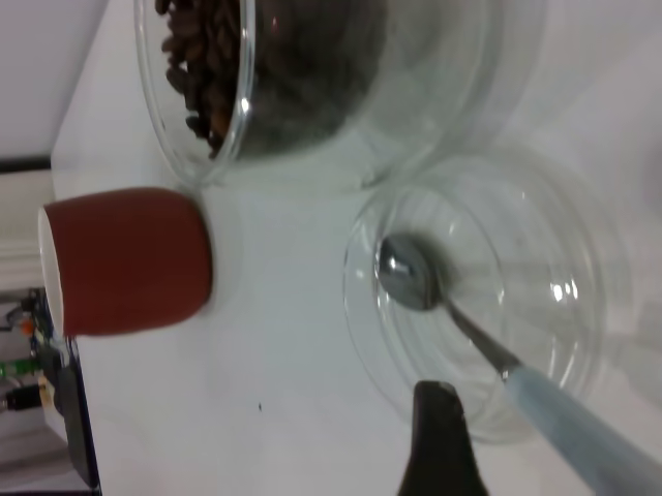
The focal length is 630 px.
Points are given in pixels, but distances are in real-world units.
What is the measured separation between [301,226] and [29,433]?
10.473ft

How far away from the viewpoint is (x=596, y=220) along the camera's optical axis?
0.154 metres

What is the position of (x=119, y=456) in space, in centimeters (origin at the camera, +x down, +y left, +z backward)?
(24.2, 24.6, -75.8)

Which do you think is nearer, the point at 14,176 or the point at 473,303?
the point at 473,303

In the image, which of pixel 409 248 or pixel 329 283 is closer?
pixel 409 248

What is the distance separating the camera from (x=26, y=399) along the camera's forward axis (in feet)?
7.783

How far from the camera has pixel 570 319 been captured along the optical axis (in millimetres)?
164

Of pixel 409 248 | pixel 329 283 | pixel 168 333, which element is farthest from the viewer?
pixel 168 333

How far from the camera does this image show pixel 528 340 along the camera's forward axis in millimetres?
177

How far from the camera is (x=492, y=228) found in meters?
0.183

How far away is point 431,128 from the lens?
7.87 inches

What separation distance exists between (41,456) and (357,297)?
321.7 cm

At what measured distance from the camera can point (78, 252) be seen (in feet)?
1.137

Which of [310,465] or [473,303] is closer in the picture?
[473,303]

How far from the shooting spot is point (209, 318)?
0.410m

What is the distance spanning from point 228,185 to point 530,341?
0.719 ft

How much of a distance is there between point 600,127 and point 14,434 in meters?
3.352

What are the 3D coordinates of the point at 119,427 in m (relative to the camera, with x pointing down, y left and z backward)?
(0.201, 0.238, -0.732)

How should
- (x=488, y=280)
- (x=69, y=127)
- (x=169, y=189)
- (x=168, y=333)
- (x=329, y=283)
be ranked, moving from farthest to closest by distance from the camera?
(x=69, y=127) → (x=168, y=333) → (x=169, y=189) → (x=329, y=283) → (x=488, y=280)

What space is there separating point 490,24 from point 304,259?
5.55 inches

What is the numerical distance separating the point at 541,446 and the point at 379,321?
0.079 m

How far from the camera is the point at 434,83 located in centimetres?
19.3

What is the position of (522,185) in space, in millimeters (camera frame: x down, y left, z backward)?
(-19, -54, -172)
